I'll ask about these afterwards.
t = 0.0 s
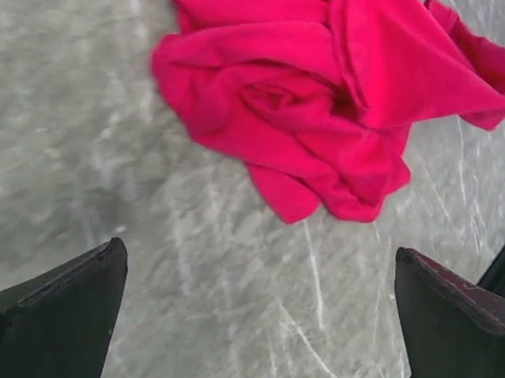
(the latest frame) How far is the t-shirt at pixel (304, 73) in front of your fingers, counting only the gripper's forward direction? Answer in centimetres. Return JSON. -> {"value_cm": 17.0}
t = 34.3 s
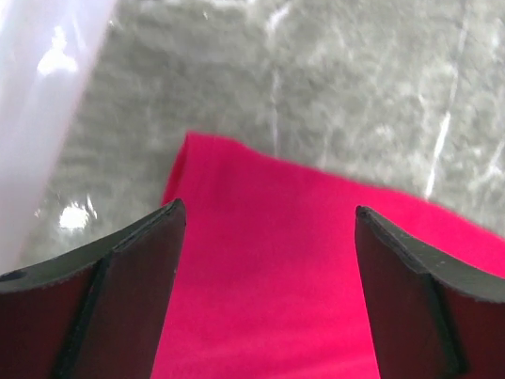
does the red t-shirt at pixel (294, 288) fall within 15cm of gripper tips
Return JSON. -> {"value": true}
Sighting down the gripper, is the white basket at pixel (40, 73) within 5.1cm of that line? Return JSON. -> {"value": false}
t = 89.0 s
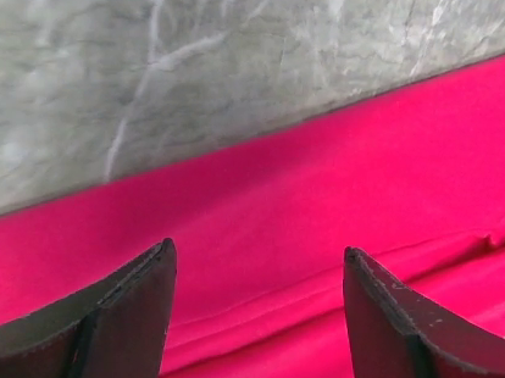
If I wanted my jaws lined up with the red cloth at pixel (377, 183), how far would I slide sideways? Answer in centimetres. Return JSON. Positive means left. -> {"left_cm": -5.3}
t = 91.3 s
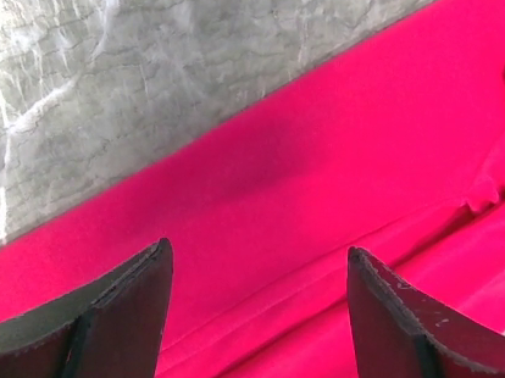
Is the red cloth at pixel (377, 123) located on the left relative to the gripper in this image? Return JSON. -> {"value": false}
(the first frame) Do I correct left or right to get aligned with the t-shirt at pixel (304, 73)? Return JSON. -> {"value": "right"}
